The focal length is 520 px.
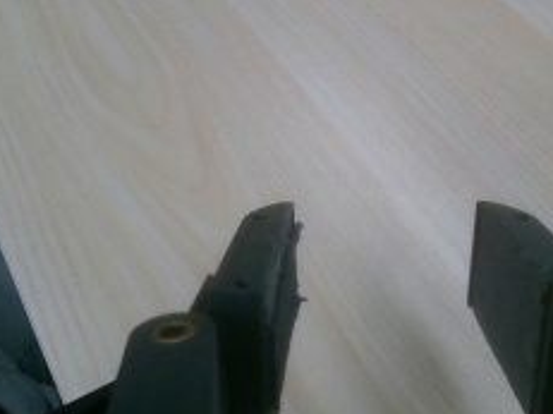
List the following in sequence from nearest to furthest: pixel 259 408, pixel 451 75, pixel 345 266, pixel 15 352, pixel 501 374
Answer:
pixel 259 408 < pixel 501 374 < pixel 345 266 < pixel 451 75 < pixel 15 352

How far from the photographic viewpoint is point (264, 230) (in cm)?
9.3

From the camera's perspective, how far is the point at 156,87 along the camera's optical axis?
0.634 ft

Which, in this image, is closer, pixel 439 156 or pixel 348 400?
pixel 348 400

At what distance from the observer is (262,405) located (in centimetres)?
7.6

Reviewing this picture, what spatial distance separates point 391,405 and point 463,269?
42mm

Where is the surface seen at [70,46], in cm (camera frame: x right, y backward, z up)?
(-7.9, -21.1, 6.2)

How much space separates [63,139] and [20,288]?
0.054m

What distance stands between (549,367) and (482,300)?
25 mm

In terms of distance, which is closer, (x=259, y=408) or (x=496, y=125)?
(x=259, y=408)

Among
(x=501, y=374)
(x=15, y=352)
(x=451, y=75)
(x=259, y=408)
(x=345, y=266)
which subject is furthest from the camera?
(x=15, y=352)

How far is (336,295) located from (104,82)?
119 mm

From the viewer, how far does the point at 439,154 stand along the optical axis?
6.25 inches

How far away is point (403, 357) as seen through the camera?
13.3 centimetres

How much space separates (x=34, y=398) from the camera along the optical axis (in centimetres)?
23.5

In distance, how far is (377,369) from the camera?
0.133m

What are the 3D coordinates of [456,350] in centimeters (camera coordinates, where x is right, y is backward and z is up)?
(4.7, -13.1, -3.8)

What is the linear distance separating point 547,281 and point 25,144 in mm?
178

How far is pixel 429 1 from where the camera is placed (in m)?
0.189

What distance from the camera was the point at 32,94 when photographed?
202 mm

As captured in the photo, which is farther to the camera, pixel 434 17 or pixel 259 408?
pixel 434 17

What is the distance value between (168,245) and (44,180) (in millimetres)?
53

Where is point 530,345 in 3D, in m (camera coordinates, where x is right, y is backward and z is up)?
(0.038, -0.073, -0.021)
